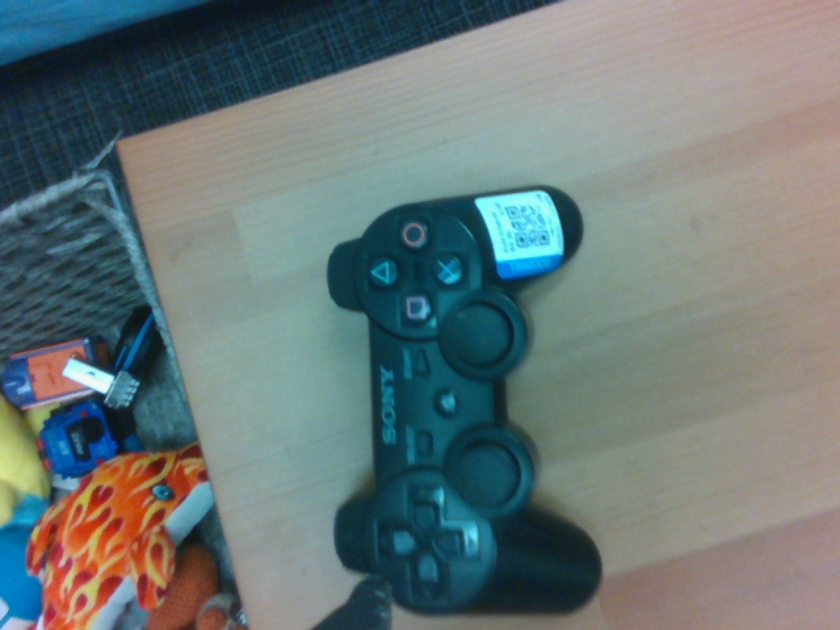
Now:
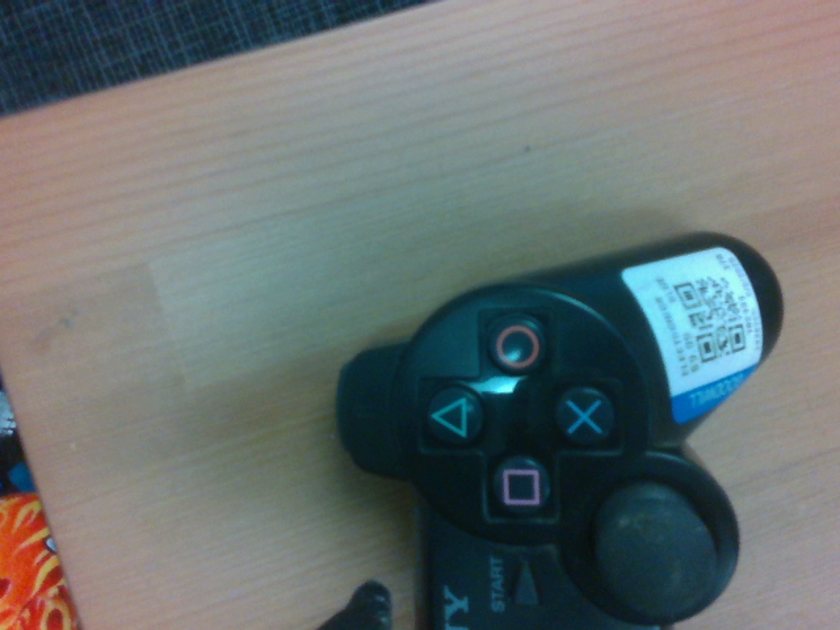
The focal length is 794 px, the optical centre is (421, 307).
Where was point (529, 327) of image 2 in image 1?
[419, 224]
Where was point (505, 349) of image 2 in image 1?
[408, 236]
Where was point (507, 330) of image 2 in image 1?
[408, 226]
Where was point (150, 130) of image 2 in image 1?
[232, 139]
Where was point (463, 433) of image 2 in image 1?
[387, 281]
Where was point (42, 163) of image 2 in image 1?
[176, 158]
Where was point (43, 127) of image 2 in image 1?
[176, 139]
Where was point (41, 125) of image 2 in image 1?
[175, 137]
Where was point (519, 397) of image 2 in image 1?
[415, 261]
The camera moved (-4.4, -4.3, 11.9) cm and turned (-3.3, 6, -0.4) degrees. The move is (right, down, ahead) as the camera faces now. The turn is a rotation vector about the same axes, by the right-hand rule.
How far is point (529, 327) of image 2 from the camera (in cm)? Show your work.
Match in image 1: (419, 224)
Lens distortion: small
Without the rotation = (419, 224) rotated by (3.3, -6, 0.4) degrees = (336, 176)
Disparity in x = 336 - 529 = -193 px
Pixels from centre = 336 - 421 = -85 px
Depth = (focal length × move right - pixels from centre × move ahead) / disparity = (794 × (-4.4) - (-85) × 11.9) / (-193) = (-3493.6 - (-1011.5)) / (-193) = -2482.1 / (-193) = 12.9 cm
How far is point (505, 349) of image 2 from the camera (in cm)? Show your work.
Match in image 1: (408, 236)
Lens distortion: small
Without the rotation = (408, 236) rotated by (3.3, -6, 0.4) degrees = (325, 189)
Disparity in x = 325 - 505 = -180 px
Pixels from centre = 325 - 421 = -96 px
Depth = (focal length × move right - pixels from centre × move ahead) / disparity = (794 × (-4.4) - (-96) × 11.9) / (-180) = (-3493.6 - (-1142.4)) / (-180) = -2351.2 / (-180) = 13.1 cm
